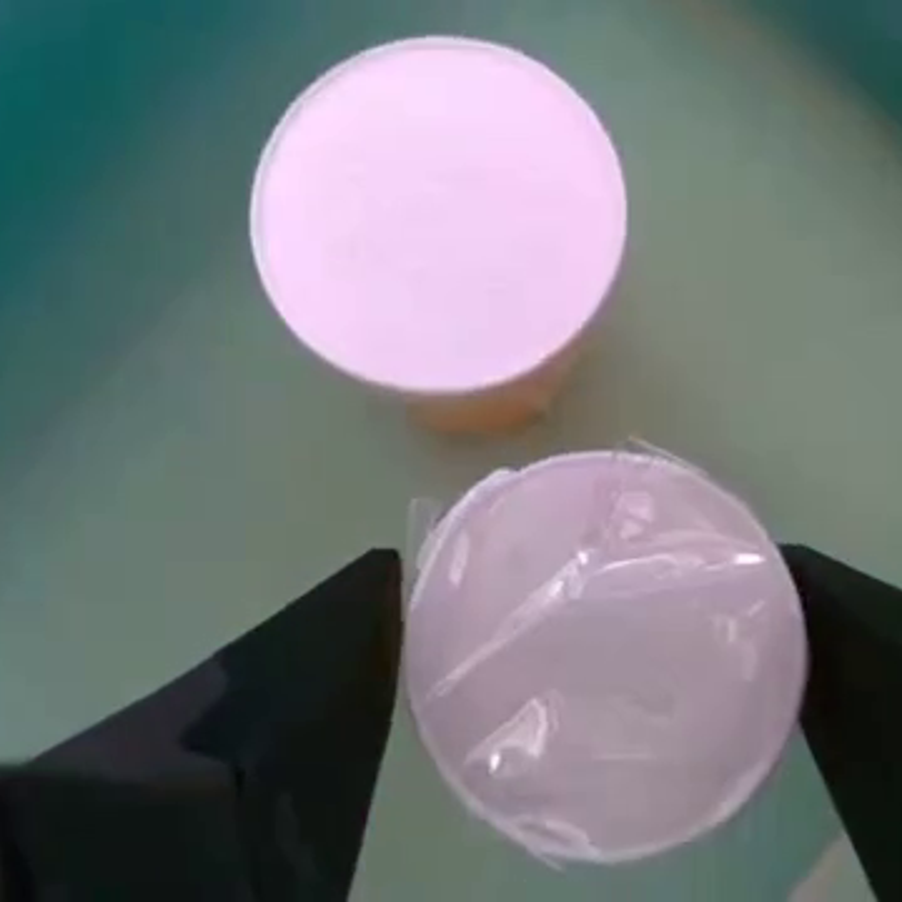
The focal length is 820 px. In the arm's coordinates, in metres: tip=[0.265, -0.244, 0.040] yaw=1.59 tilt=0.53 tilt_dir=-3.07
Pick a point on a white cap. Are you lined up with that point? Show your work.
White cap: pixel (602, 657)
Going straight down, the gripper lands at: (605, 591)
Gap right in the image ≈ -0.002 m
Gap up in the image ≈ -0.007 m
Image right, in the arm's axes = (cos(yaw), sin(yaw)) = (cos(1.59), sin(1.59)) = (-0.019, 1.000)
Image up, in the arm's axes = (-sin(yaw), cos(yaw)) = (-1.000, -0.019)
Move = gap right × image right + gap up × image up = -0.002 × (-0.019, 1.000) + (-0.007) × (-1.000, -0.019) = (0.007, -0.002) m
Goal = tip + move = (0.265, -0.244) + (0.007, -0.002) = (0.272, -0.246) m
Distance to move = √(0.007² + (-0.002)²) = 0.007 m
Lined up (within 0.02 m)? 0.007 < 0.02, so yes
